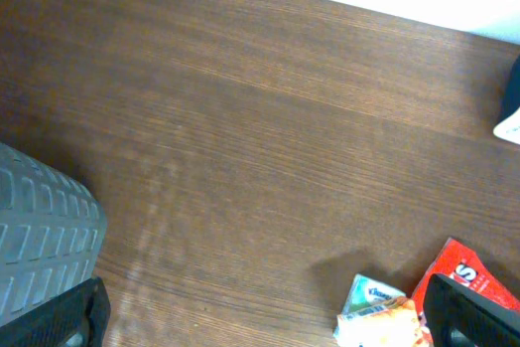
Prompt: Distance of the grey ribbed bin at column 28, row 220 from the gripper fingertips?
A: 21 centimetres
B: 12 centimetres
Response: A

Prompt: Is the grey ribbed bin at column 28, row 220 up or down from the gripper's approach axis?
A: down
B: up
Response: A

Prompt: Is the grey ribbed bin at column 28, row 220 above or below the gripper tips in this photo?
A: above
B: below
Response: A

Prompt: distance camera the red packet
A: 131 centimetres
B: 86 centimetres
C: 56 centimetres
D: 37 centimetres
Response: D

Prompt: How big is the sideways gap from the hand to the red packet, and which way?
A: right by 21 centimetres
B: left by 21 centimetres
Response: A

